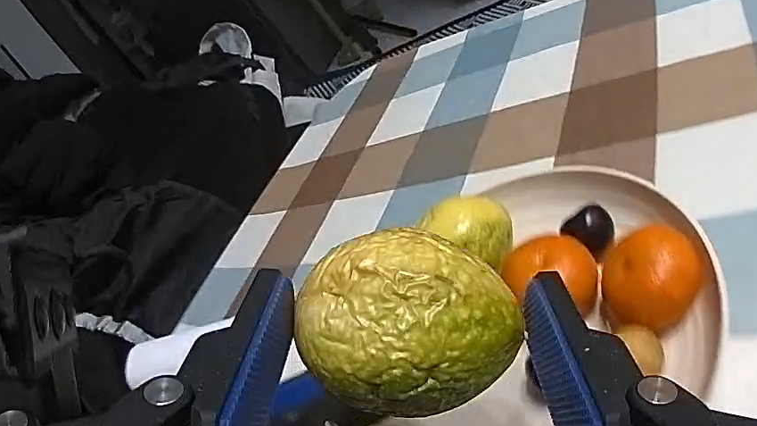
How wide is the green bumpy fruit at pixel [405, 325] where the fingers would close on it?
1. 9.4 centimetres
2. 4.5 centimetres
2.
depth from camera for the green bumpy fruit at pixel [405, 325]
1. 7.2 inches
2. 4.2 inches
2.
